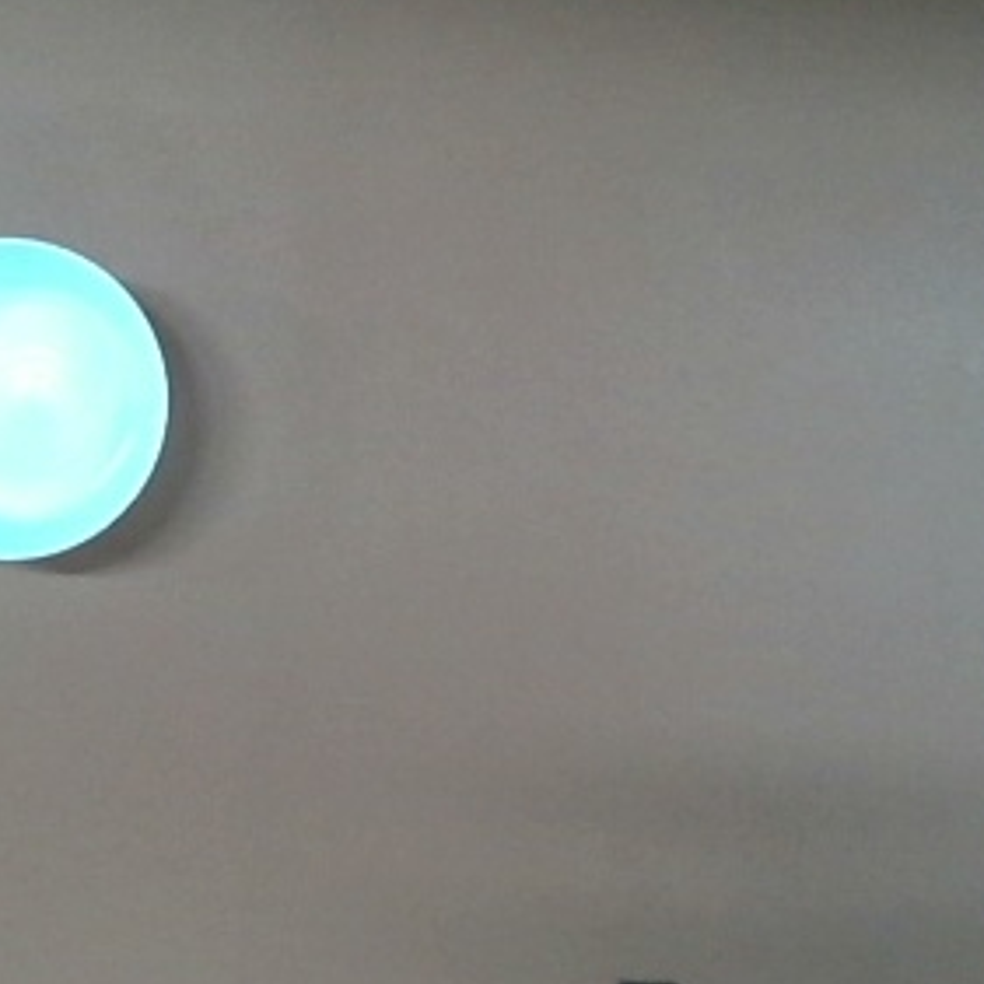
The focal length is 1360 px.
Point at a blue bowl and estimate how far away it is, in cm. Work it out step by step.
Pixel: (8, 407)
Endpoints: (7, 239), (7, 562)
Size in the image = 562 - 239 = 323 px
True size ≈ 12.3 cm
Distance from the camera = focal length * true size / size in the image = 1360 * 12.3 / 323 = 51.8 cm
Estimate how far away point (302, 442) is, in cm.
54.9
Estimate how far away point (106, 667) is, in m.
0.550
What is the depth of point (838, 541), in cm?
55.2
